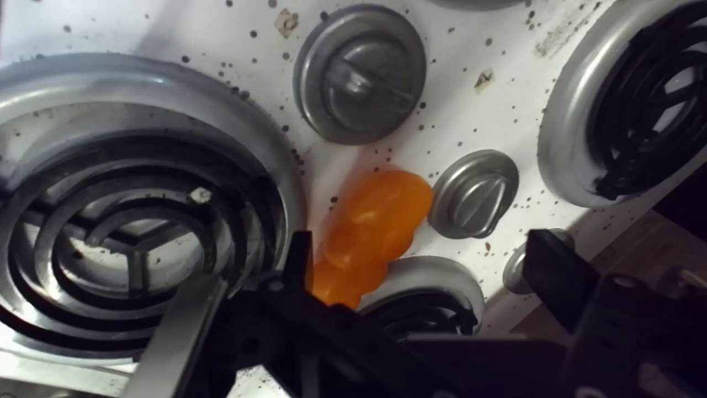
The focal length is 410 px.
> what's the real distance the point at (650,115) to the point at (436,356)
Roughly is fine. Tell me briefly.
The distance separating the point at (650,115) and the point at (436,356) is roughly 20 centimeters.
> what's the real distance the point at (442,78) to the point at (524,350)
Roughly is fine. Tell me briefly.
The distance separating the point at (442,78) and the point at (524,350) is roughly 12 centimeters.
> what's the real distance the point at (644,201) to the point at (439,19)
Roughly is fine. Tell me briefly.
The distance separating the point at (644,201) and the point at (439,19) is roughly 22 centimeters.
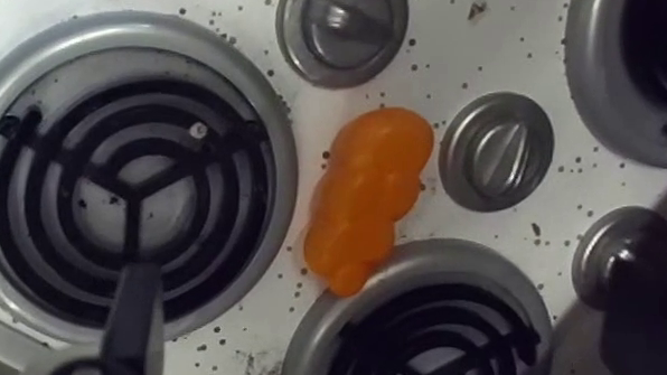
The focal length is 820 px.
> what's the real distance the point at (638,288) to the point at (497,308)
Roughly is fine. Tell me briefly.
The distance separating the point at (638,288) and the point at (497,308) is roughly 23 centimeters.
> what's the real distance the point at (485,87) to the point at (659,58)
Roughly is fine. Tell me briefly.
The distance separating the point at (485,87) and the point at (659,58) is roughly 7 centimeters.
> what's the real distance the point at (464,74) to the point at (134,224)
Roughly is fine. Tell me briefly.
The distance separating the point at (464,74) and the point at (134,224) is roughly 15 centimeters.
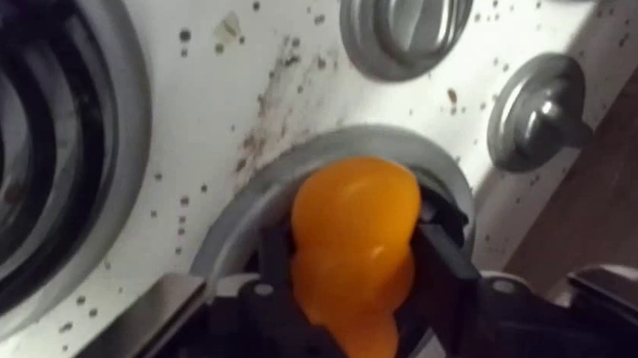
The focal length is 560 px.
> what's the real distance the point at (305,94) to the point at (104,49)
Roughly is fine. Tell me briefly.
The distance separating the point at (305,94) and the point at (104,49) is roughly 7 centimeters.
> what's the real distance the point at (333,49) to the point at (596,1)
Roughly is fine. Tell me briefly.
The distance separating the point at (333,49) and the point at (596,1) is roughly 13 centimeters.
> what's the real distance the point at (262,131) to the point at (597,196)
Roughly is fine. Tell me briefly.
The distance separating the point at (262,131) and the point at (597,196) is roughly 18 centimeters.
